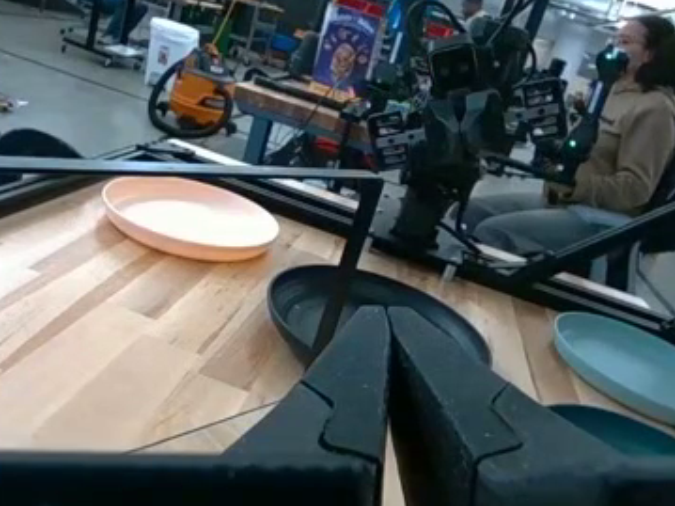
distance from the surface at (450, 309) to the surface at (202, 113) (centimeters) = 432.7
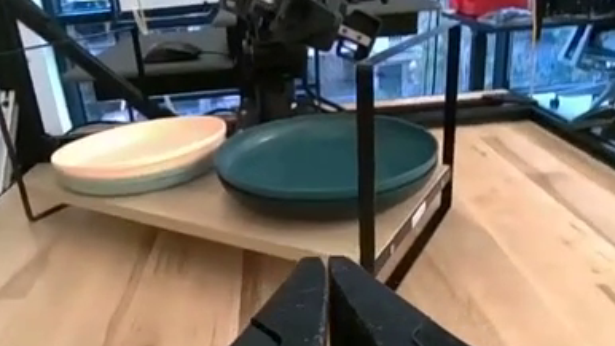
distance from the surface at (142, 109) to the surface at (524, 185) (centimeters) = 49.6
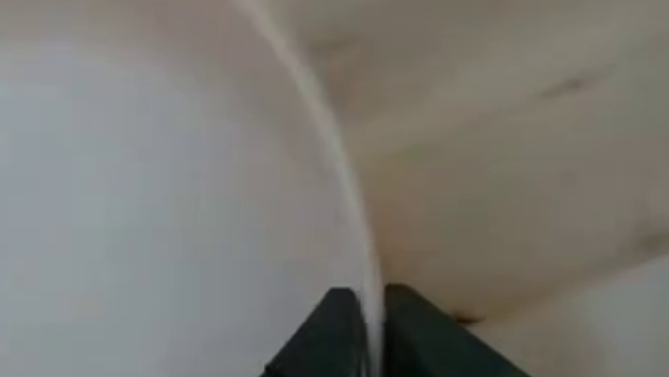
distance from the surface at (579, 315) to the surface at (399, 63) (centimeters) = 6.2
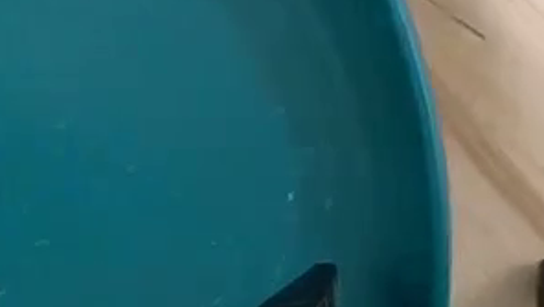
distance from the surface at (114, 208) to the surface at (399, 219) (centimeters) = 6.9
